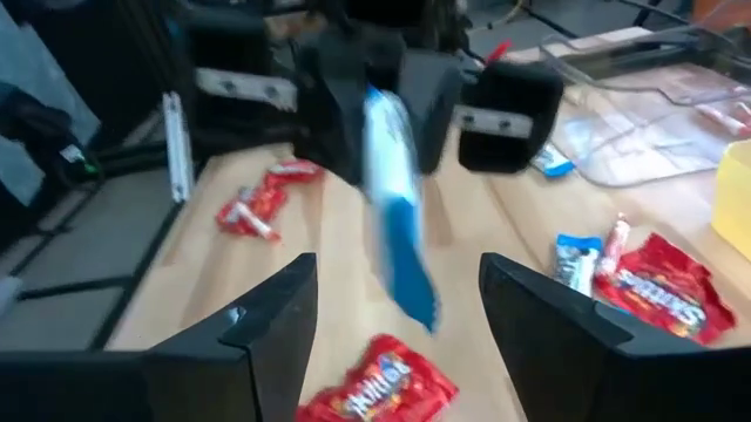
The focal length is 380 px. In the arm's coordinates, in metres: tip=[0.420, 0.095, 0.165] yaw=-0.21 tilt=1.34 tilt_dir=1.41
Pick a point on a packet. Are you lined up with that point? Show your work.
Packet: pixel (658, 287)
Where the gripper would land, going straight down: (409, 272)
Offset right in the picture ~ 0.161 m
Offset up in the picture ~ 0.107 m, ignoring height (the point only appears below the landing spot because of the viewpoint)
Picture right, in the arm's axes = (cos(yaw), sin(yaw)) = (cos(-0.21), sin(-0.21)) = (0.978, -0.208)
Picture up, in the arm's axes = (-sin(yaw), cos(yaw)) = (0.208, 0.978)
Move = offset right * picture right + offset up * picture up = 0.161 * (0.978, -0.208) + 0.107 * (0.208, 0.978) = (0.180, 0.071) m
New position = tip + move = (0.420, 0.095) + (0.180, 0.071) = (0.600, 0.166) m
Distance to move = sqrt(0.180**2 + 0.071**2) = 0.193 m
Lined up (within 0.02 m)? 0.193 >= 0.02, so no
